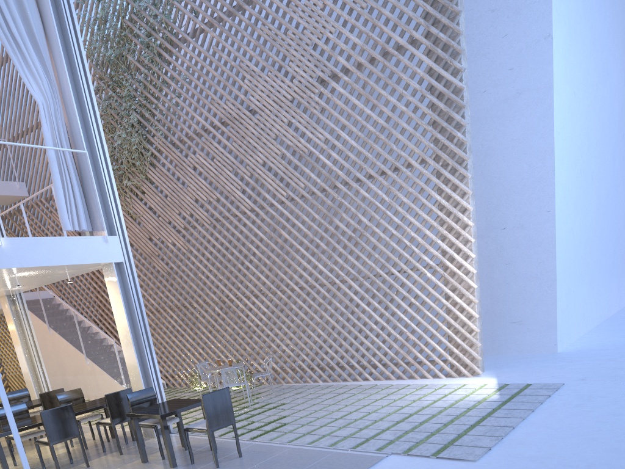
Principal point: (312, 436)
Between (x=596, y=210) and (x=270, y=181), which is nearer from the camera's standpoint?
(x=270, y=181)

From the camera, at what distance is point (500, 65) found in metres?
4.18

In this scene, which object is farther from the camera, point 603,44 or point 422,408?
point 603,44

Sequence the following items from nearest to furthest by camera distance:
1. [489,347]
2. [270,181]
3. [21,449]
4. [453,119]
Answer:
1. [21,449]
2. [453,119]
3. [270,181]
4. [489,347]

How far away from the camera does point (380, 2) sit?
4612mm

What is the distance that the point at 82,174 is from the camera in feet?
10.6

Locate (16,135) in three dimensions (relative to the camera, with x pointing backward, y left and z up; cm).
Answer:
(-625, 368, 374)

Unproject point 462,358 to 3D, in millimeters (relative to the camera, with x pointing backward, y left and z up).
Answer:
(-4083, -1223, 632)

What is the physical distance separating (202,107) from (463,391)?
11.8ft

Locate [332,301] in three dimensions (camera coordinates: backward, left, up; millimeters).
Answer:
(-4559, -180, 1221)

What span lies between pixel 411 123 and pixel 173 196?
8.07ft

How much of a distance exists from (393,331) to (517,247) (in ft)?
4.64

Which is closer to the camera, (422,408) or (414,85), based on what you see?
(422,408)

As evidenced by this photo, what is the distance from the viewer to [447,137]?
12.2 ft

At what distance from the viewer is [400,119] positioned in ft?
12.4

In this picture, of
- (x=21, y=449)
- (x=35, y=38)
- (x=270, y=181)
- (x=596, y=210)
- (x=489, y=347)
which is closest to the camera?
(x=21, y=449)

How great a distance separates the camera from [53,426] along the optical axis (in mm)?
2988

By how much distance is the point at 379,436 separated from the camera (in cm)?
287

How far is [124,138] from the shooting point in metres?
5.29

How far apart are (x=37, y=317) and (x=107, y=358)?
3.32ft

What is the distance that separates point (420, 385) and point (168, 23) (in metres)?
4.03

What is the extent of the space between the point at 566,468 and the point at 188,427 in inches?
75.4

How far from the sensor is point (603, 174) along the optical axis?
559 centimetres
